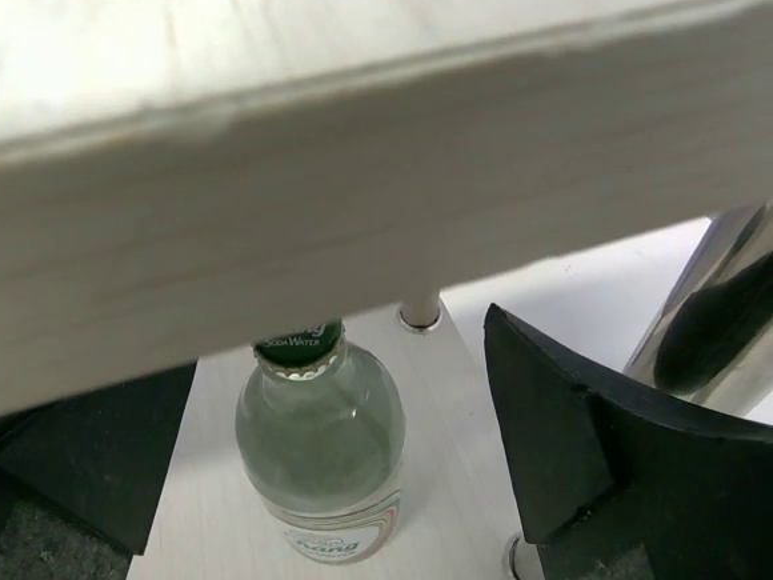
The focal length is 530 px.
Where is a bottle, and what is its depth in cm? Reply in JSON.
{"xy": [321, 420], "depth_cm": 17.4}
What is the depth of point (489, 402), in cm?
31.0
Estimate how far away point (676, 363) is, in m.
0.111
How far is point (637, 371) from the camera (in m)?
0.124
